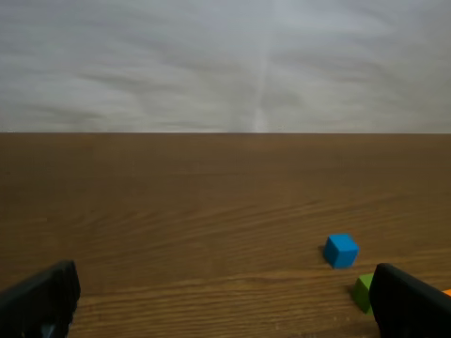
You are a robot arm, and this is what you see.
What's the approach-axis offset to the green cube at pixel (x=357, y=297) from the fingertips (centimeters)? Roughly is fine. 16 centimeters
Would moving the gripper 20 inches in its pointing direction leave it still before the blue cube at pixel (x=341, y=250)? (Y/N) N
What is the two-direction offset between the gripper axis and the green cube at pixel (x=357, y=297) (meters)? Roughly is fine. Right: 0.13 meters; down: 0.18 meters
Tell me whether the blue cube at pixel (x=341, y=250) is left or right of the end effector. Right
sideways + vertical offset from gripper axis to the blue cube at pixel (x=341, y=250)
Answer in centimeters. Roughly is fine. Right: 12 centimeters; down: 16 centimeters
